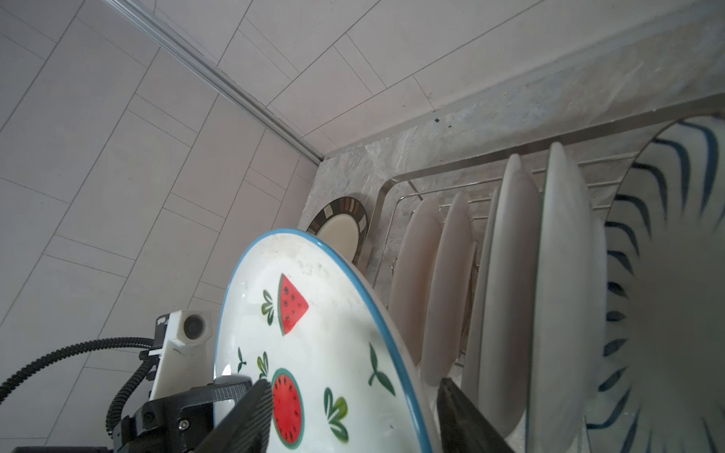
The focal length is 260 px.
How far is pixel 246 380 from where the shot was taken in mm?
190

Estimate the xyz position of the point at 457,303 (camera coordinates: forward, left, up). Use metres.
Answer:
(0.190, -0.069, -0.053)

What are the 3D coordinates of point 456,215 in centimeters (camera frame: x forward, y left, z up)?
(20.0, -7.0, 0.7)

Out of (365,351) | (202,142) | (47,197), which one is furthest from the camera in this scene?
(202,142)

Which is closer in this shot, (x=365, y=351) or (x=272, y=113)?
(x=365, y=351)

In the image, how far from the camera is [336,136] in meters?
0.704

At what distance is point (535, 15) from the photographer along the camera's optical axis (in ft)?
1.203

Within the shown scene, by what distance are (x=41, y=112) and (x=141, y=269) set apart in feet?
1.006

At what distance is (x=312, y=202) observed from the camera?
28.45 inches

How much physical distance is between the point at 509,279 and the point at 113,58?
0.771 metres

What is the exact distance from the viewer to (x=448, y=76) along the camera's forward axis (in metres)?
0.470

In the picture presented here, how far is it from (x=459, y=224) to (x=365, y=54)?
0.402m

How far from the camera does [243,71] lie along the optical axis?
0.600 metres

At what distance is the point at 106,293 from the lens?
495 mm

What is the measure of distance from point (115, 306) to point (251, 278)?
55.0 cm

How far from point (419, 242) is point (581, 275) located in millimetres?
100

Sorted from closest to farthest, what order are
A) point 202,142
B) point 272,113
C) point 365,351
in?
1. point 365,351
2. point 202,142
3. point 272,113

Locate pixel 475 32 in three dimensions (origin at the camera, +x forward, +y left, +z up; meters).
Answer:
(0.402, -0.163, 0.261)

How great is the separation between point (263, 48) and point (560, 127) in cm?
52.9

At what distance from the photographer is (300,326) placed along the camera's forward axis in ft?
0.483

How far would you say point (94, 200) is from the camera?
0.489m

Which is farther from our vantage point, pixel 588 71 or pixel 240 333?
pixel 588 71
